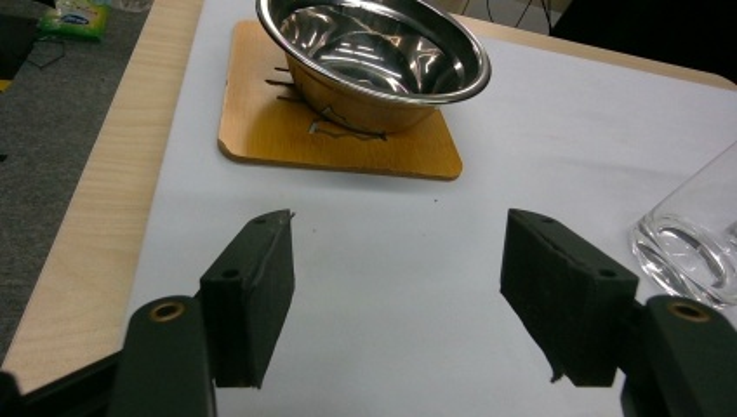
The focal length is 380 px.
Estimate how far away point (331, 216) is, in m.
0.184
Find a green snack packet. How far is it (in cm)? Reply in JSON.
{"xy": [75, 21], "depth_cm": 119.6}
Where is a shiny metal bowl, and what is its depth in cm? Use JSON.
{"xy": [388, 61], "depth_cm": 26.1}
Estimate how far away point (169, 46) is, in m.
0.265
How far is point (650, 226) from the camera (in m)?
0.228
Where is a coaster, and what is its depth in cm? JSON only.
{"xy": [275, 134], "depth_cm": 20.4}
